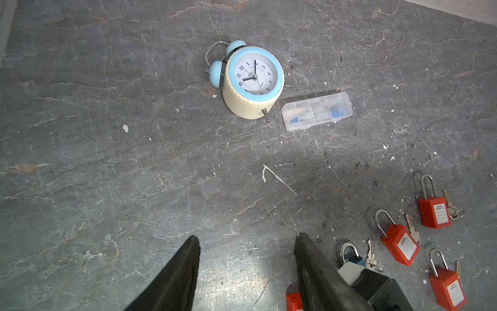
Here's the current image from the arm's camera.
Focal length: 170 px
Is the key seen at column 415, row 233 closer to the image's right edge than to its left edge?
yes
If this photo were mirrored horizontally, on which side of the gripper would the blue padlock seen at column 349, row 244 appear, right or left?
left
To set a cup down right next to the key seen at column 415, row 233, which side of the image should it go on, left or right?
right
